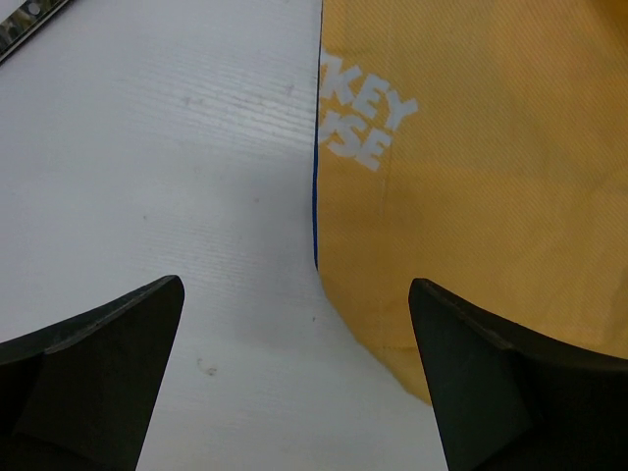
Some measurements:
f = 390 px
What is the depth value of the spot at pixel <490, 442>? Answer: I'd say 8.4cm.
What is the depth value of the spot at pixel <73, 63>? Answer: I'd say 23.1cm.
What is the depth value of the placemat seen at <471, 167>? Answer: I'd say 25.0cm.
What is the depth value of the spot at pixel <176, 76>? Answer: I'd say 23.6cm.
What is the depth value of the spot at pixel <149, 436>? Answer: I'd say 28.6cm.
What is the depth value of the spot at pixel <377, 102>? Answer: I'd say 24.0cm.
